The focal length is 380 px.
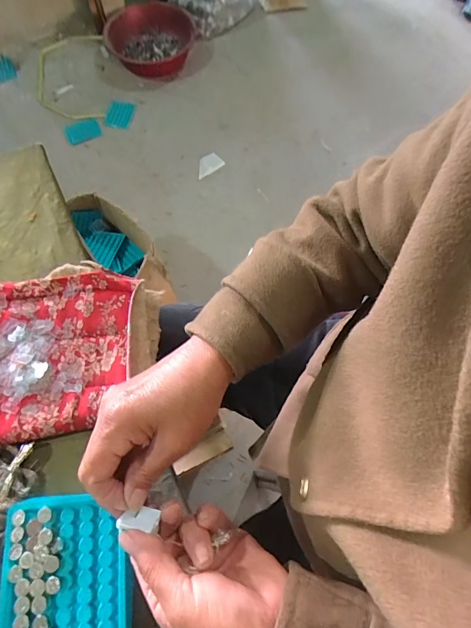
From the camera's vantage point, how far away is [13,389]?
1.186 feet

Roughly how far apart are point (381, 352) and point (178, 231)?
3.708 ft

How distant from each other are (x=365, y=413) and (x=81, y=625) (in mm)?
266

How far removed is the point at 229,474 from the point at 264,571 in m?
0.783

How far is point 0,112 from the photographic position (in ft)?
4.875

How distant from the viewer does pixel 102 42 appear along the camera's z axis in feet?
5.007

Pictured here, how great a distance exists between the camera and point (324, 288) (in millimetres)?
306

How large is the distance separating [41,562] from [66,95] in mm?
1609

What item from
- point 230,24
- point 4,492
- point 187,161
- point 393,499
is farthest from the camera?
point 230,24

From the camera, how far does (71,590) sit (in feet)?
0.957

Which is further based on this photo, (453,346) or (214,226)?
(214,226)

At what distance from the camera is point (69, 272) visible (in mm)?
403

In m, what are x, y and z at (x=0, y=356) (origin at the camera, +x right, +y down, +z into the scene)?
(-0.232, 0.042, 0.371)

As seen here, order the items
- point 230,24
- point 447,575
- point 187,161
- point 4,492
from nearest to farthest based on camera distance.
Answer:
point 447,575, point 4,492, point 187,161, point 230,24

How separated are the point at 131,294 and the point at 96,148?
1.191 m

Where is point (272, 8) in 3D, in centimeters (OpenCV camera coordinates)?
(17.1, -139.9, 172.2)

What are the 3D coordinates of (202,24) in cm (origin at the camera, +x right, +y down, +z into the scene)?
(-13.9, -120.9, 157.1)

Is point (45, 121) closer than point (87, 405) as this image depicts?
No

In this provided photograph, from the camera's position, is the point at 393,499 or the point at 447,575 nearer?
the point at 447,575

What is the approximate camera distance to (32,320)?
38.7 centimetres

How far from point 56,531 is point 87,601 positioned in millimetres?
57

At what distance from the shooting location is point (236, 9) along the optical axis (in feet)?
5.253

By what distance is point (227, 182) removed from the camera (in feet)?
4.489
